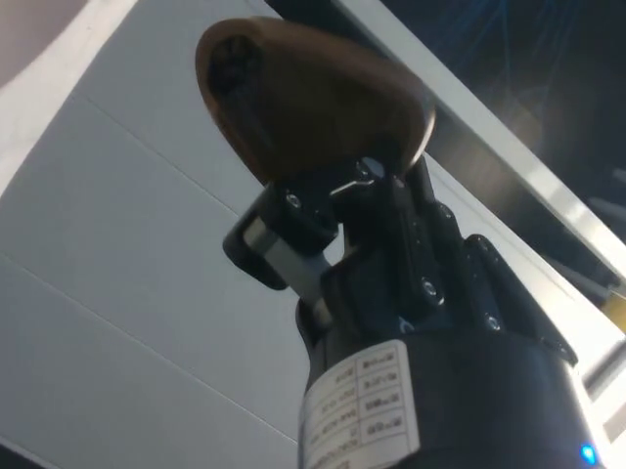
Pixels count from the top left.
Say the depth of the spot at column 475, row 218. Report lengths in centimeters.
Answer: roughly 148.4 cm
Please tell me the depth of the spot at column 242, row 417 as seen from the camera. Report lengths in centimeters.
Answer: roughly 149.5 cm
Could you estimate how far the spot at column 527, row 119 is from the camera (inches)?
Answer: roughly 97.7 in
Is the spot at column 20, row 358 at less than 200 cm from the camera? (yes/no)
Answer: yes
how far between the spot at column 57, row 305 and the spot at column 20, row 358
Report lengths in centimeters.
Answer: roughly 13.9 cm
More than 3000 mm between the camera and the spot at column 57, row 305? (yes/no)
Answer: no
